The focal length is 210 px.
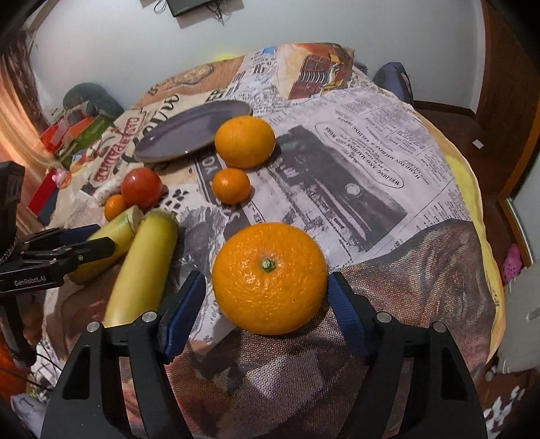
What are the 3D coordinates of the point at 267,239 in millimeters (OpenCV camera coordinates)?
(2, 9, 112)

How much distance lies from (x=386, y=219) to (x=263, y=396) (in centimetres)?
14.8

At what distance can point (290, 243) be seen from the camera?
111 millimetres

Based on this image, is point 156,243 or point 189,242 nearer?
point 156,243

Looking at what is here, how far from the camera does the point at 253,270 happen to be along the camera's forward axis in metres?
0.102

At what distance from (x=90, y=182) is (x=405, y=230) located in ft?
1.586

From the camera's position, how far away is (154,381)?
0.138 ft

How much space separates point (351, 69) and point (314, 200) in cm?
44.9

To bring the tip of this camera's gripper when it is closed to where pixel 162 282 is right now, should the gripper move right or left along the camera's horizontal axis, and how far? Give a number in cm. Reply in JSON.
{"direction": "left", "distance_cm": 7.6}

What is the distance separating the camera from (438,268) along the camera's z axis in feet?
0.356

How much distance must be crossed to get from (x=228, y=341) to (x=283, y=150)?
0.191 meters

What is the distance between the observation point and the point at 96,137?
1075 mm

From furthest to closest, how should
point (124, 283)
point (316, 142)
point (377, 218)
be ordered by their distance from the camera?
point (316, 142) > point (377, 218) > point (124, 283)

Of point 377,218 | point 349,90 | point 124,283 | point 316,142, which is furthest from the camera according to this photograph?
point 349,90

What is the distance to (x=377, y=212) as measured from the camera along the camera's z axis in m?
0.147

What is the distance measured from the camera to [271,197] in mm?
185

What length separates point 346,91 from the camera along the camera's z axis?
27.3cm

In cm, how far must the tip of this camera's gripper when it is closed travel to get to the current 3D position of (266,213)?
6.4

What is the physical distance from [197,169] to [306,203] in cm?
13.6

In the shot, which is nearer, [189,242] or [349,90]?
[189,242]

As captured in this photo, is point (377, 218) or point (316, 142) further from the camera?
point (316, 142)

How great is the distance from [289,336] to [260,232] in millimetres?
67

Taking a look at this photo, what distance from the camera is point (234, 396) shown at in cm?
8.8

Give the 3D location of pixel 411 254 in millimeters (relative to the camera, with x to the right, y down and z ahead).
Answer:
(105, 22, 121)

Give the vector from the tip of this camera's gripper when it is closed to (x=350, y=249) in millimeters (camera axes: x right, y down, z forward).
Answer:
(60, -19, 9)

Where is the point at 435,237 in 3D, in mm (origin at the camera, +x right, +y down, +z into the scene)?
(132, 11, 120)

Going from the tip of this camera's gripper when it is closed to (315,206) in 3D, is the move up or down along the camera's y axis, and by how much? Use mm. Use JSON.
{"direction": "up", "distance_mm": 50}
